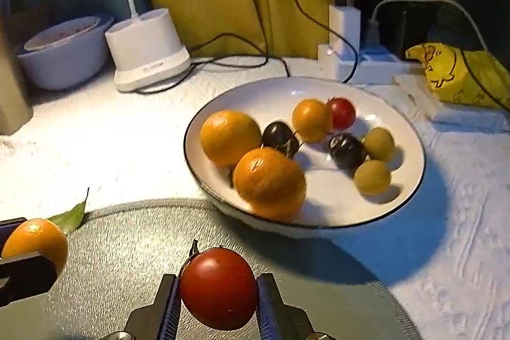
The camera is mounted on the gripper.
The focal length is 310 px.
How far is the white plate at pixel x=334, y=205 from the lilac bowl at pixel x=73, y=58?
36.3 centimeters

Next: the lilac bowl or the green leaf, which is closer to the camera?
the green leaf

Tell me: the dark red tomato at pixel x=216, y=284 or the white plate at pixel x=334, y=205, which is nearer the camera?
the dark red tomato

Hey, how wide's the dark red tomato at pixel x=216, y=284?
3.2 centimeters

